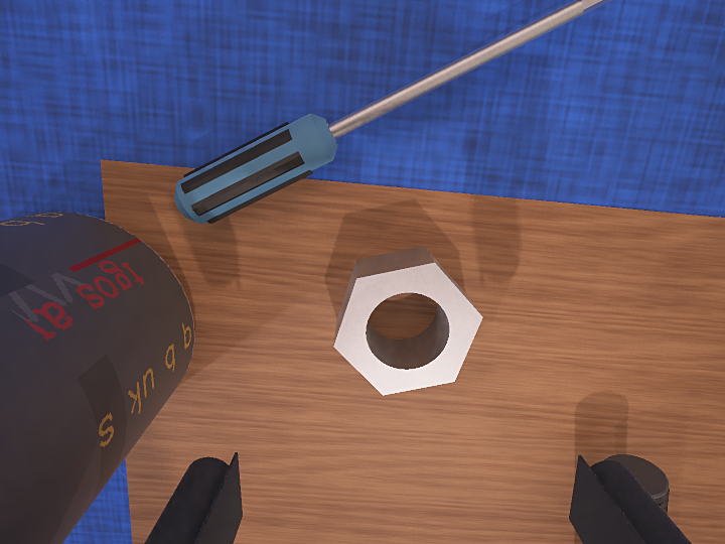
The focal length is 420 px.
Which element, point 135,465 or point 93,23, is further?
point 135,465

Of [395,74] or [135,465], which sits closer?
[395,74]

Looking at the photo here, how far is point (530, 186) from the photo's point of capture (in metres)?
0.133

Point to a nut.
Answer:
(415, 353)

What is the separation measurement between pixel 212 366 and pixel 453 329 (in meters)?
0.085

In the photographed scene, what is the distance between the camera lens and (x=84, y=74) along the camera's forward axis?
122 mm

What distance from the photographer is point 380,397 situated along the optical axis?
154mm

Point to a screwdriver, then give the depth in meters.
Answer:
(316,138), 0.113 meters

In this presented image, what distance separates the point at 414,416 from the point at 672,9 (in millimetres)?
149

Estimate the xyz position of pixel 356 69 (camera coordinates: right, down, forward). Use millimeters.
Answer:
(-2, -59, 123)

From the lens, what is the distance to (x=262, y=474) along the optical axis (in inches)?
6.42

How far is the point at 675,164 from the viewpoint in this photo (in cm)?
13.2

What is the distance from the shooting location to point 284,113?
126 millimetres

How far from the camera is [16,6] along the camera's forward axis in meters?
0.117

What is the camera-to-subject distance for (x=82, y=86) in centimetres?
12.3

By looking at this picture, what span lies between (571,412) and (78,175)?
0.608 feet

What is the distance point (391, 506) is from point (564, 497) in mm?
69

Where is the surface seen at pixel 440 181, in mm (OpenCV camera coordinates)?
(24, -28, 132)

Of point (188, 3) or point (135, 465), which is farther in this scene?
point (135, 465)
